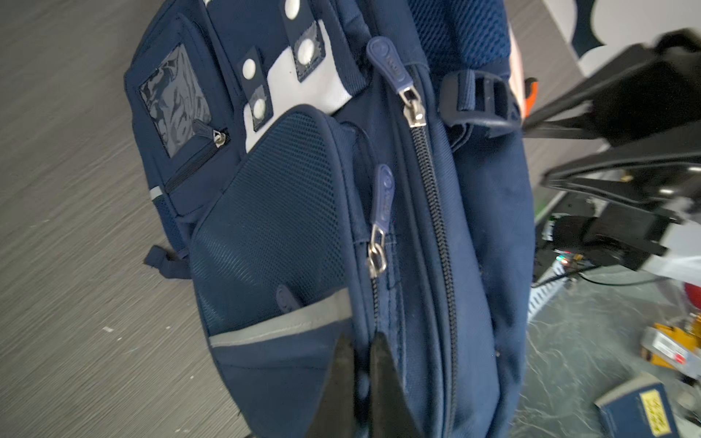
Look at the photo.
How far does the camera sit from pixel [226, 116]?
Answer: It's roughly 24.0 cm from the lens.
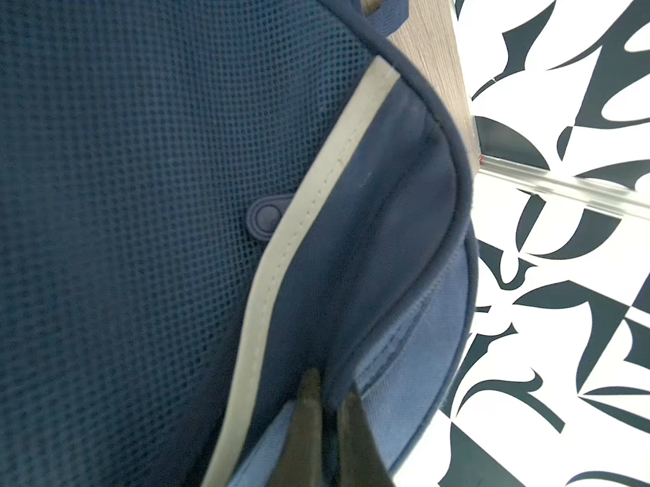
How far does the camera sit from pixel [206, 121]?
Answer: It's roughly 7.7 cm from the lens.
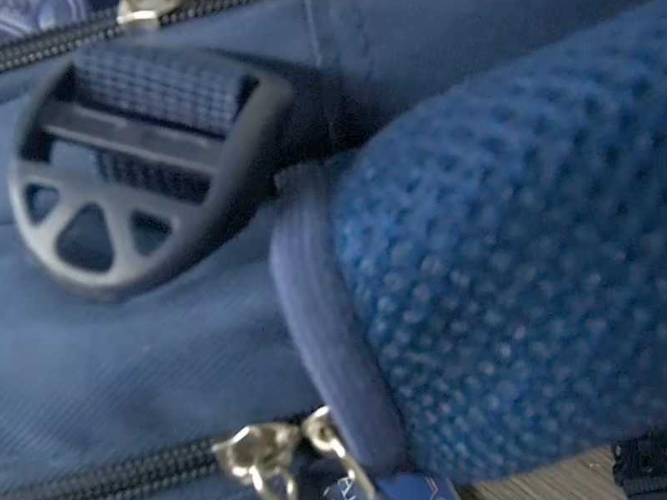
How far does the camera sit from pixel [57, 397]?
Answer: It's roughly 8.6 cm from the lens.
